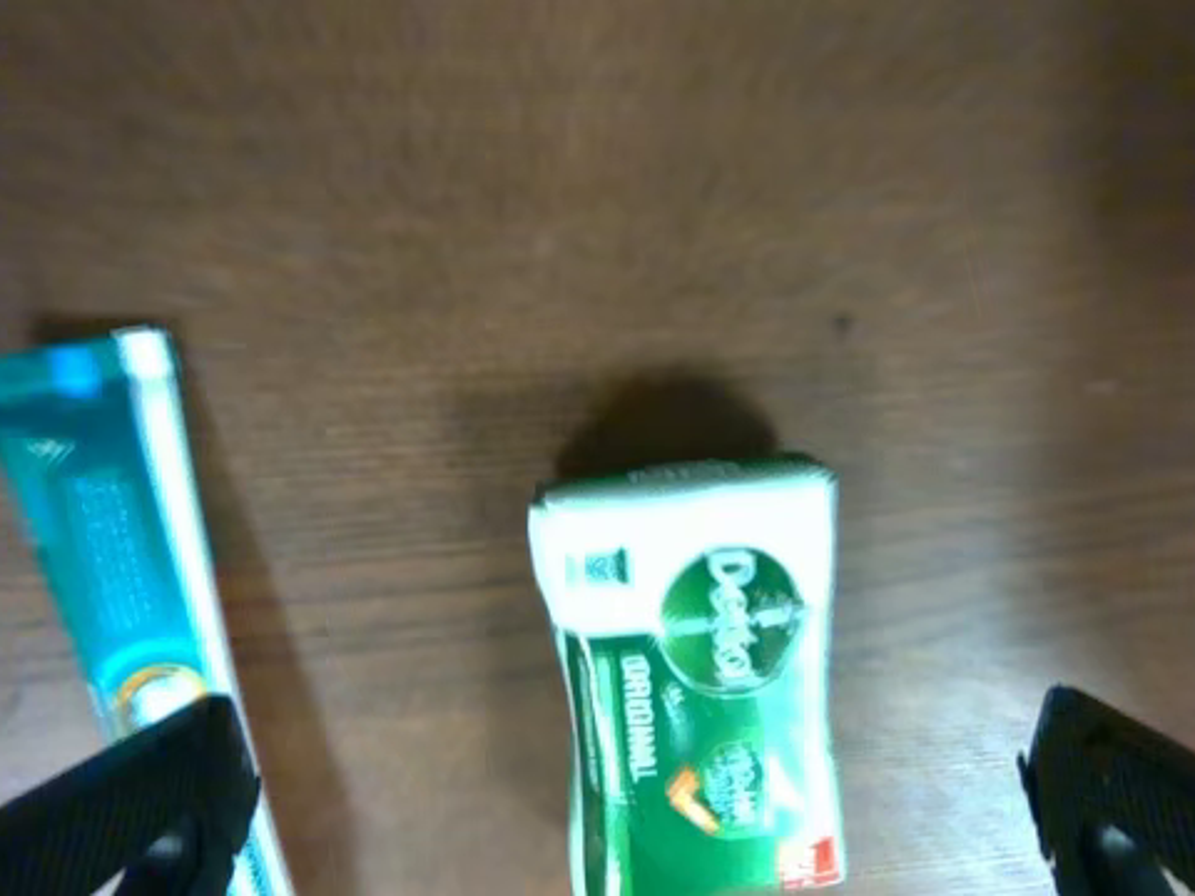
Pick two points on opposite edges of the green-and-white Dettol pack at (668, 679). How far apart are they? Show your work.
Actual size ~ 4.8 cm
Opposite edges: (569, 685), (825, 670)
Apparent size = sqrt((825 - 569)**2 + (685 - 670)**2) = 256 px
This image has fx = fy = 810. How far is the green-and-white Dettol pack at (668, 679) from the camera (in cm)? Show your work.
Depth = focal length * actual size / apparent size = 810 * 4.8 / 256 = 15.2 cm
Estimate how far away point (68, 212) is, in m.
0.149
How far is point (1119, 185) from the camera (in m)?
0.170
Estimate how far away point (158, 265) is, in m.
0.152
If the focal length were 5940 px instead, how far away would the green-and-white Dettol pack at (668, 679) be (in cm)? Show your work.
Depth = focal length * actual size / apparent size = 5940 * 4.8 / 256 = 111.4 cm
